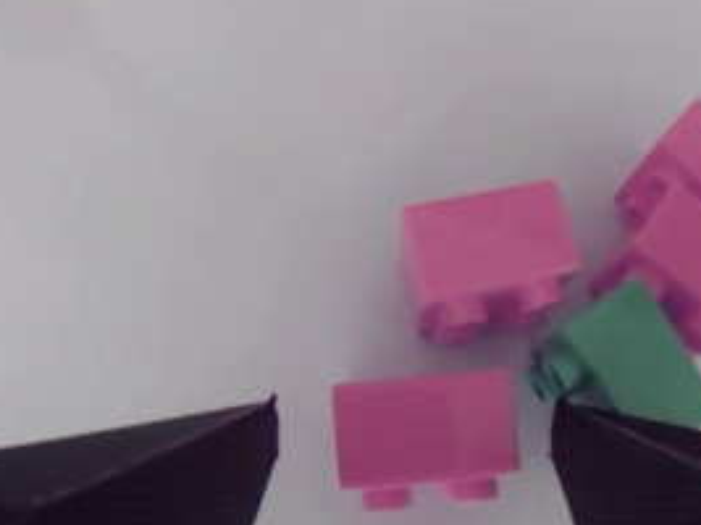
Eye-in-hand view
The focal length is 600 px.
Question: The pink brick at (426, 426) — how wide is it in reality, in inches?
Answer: 0.7 in

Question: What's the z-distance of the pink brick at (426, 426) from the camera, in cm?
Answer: 10.2 cm

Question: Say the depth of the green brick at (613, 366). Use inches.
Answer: 4.2 in

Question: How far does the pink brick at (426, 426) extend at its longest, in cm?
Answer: 3.2 cm

